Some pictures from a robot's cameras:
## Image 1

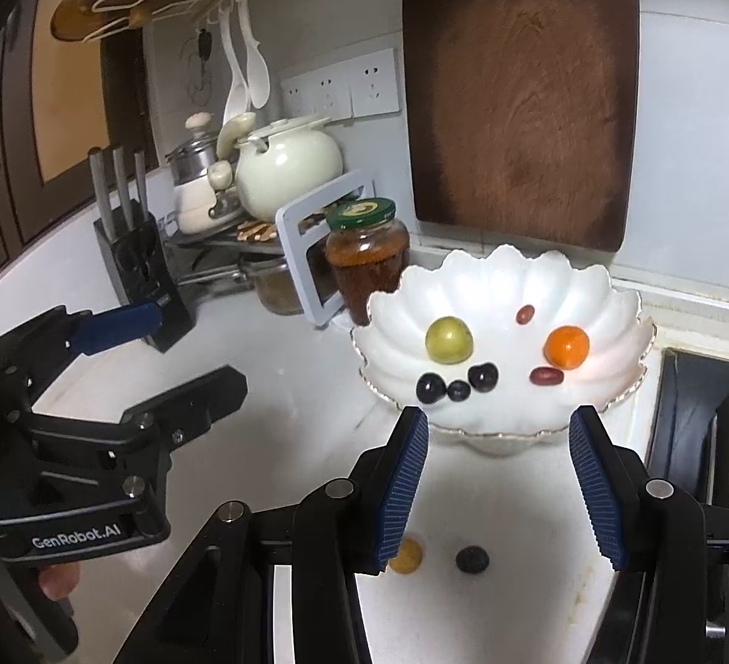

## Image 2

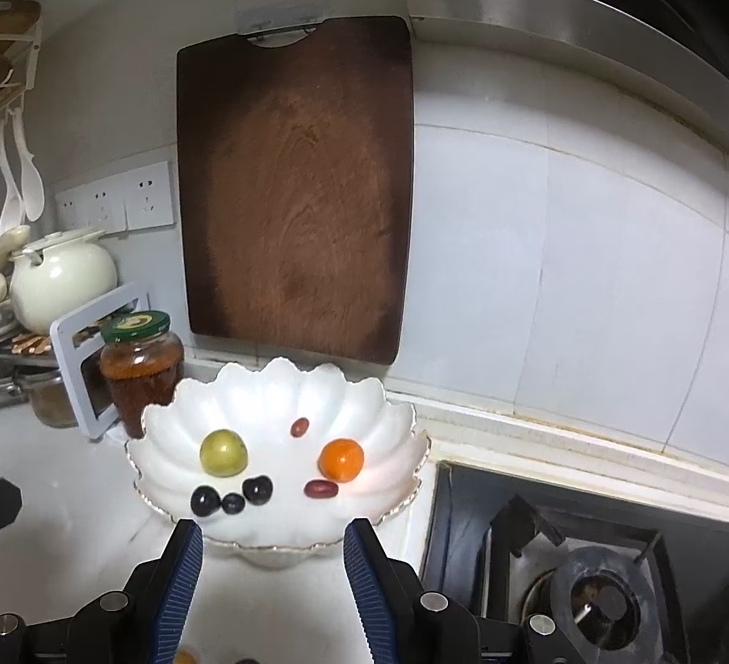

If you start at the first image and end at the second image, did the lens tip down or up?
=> up
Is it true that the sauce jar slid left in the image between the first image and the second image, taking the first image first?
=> yes
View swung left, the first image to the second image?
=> no
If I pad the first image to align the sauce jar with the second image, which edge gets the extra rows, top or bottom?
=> top
